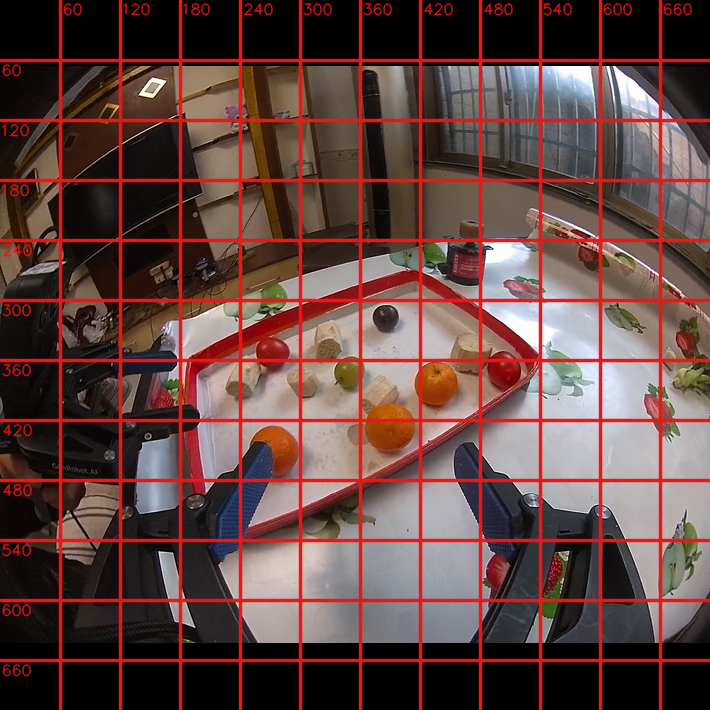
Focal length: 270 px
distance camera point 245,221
Its depth is about 1702 mm.
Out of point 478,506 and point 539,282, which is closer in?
Point 478,506 sits closer.
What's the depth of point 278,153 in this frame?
That's 1374 mm.
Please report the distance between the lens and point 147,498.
Roughly 161 mm.
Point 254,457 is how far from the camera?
It's about 101 mm away.
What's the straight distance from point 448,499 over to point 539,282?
It's about 381 mm.
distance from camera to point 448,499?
It's 167 mm away.
